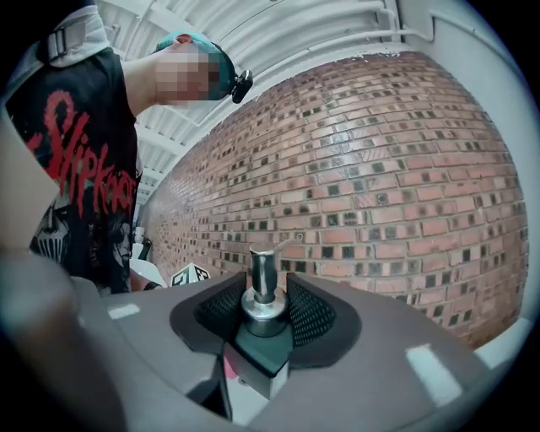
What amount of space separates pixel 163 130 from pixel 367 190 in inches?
117.52

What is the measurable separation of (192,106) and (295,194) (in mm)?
2048

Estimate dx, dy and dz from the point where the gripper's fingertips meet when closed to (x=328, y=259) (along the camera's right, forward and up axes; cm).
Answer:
(23.7, 33.9, -12.9)

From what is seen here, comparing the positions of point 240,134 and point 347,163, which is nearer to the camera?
point 347,163

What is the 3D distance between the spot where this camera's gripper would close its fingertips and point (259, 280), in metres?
0.020

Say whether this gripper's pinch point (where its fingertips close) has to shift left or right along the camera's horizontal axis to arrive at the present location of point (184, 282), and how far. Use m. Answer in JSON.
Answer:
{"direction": "left", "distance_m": 0.157}

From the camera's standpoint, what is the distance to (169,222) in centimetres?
157.6

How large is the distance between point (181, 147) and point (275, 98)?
2313 mm

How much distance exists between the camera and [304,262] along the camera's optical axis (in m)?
0.496

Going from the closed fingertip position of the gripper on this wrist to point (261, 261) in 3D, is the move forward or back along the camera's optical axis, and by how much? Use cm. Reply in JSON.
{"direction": "back", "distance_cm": 2.3}

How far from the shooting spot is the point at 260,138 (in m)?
0.792

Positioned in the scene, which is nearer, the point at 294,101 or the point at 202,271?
the point at 202,271

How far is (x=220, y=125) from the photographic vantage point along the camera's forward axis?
1.225m

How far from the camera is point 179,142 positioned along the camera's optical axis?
6.742 ft

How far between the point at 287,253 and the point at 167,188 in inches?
100.67

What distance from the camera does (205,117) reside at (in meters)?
1.242

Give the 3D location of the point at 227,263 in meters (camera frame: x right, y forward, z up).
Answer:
(-0.255, 0.740, -0.321)

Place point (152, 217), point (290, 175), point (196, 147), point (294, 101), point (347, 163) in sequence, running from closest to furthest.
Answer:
1. point (347, 163)
2. point (290, 175)
3. point (294, 101)
4. point (196, 147)
5. point (152, 217)

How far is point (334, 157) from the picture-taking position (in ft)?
1.650

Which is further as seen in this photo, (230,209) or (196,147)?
(196,147)

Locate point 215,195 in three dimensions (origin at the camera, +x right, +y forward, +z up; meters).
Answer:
(-0.412, 0.949, 0.129)

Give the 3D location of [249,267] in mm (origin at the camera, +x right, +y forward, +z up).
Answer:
(-102, 643, -298)

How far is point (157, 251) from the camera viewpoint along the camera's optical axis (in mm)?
1840

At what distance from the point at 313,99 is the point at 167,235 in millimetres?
2219

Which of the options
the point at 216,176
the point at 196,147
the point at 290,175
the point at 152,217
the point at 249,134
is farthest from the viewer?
the point at 152,217

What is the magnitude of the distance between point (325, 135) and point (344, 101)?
26.2 cm

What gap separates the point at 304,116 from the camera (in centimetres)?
62.8
